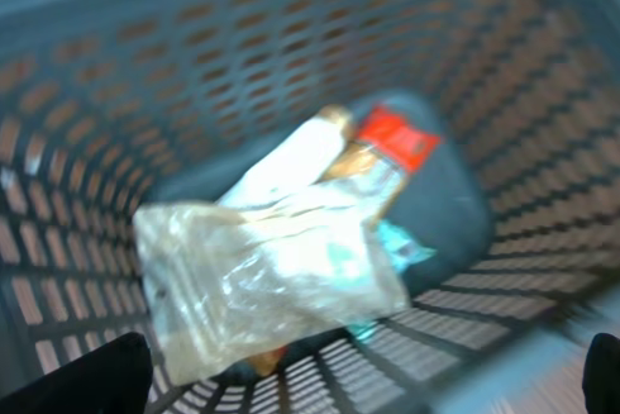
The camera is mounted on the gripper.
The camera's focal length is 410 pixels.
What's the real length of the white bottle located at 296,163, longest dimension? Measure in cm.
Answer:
I make the white bottle located at 296,163 about 14.7 cm.
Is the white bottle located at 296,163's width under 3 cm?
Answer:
no
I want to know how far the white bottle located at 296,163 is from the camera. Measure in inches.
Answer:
About 16.6 in.
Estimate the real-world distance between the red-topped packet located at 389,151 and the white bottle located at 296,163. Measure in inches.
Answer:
Roughly 3.9 in in a straight line.
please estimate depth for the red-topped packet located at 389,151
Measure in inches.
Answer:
I'd estimate 17.3 in.
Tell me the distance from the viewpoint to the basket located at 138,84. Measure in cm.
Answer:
It's roughly 29.4 cm from the lens.
